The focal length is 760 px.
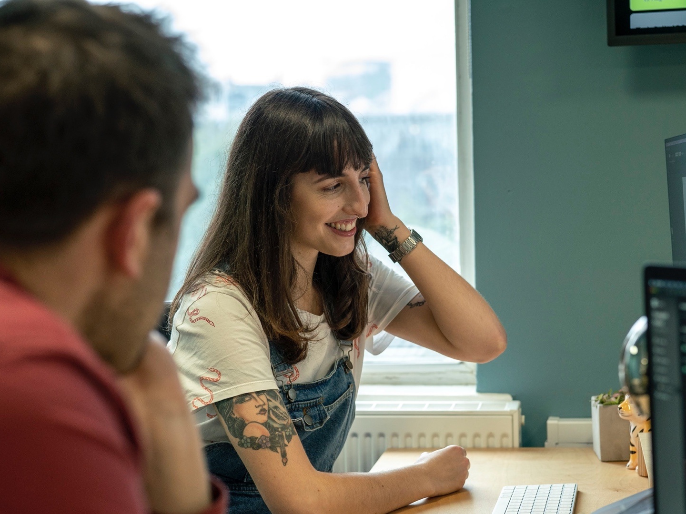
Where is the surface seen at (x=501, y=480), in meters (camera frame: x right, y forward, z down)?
(0.34, 1.60, 0.47)

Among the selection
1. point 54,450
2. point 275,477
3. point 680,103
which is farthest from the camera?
point 680,103

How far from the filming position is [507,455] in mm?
1826

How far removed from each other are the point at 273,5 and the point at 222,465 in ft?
4.55

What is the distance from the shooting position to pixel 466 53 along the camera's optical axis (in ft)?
6.82

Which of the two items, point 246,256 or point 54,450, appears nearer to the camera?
point 54,450

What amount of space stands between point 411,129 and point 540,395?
32.8 inches

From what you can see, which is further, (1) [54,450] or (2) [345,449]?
(2) [345,449]

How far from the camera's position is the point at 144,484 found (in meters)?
0.73

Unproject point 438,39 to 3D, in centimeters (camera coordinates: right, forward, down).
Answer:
(27, 216, -62)

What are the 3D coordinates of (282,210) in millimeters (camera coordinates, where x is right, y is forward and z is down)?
(-117, 1485, -91)

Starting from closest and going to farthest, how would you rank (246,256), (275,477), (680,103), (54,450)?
(54,450)
(275,477)
(246,256)
(680,103)

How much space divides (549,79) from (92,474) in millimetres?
1769

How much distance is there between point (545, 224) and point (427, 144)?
1.37 feet

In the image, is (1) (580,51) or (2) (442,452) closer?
(2) (442,452)

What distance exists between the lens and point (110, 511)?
0.48 m

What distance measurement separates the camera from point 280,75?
226 cm

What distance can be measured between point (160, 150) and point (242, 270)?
2.94 ft

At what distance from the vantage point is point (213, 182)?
2.28m

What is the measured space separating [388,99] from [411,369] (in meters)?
0.80

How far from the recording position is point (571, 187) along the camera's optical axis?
6.54 feet

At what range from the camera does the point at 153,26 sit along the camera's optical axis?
616 millimetres

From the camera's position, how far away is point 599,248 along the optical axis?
1994 mm
